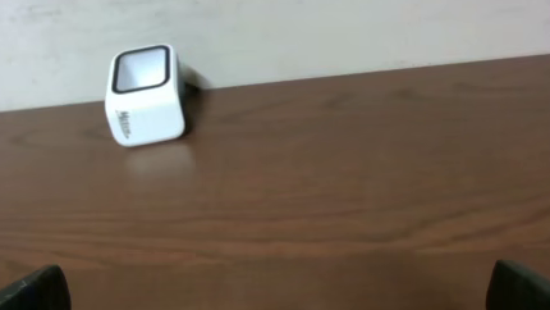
which is nearer, the surface at x=548, y=190 or the surface at x=169, y=78
Answer in JSON.
Answer:
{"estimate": "surface at x=548, y=190"}
Depth to the surface at x=209, y=103, please. (in cm) Answer in JSON.
Answer:
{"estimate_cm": 57.3}
What distance is the surface at x=297, y=176 from the camera at (cm)? Answer in JSON.
Answer:
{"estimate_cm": 40.3}
The surface at x=95, y=164 — depth (cm)? Answer in JSON.
Answer:
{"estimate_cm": 48.1}
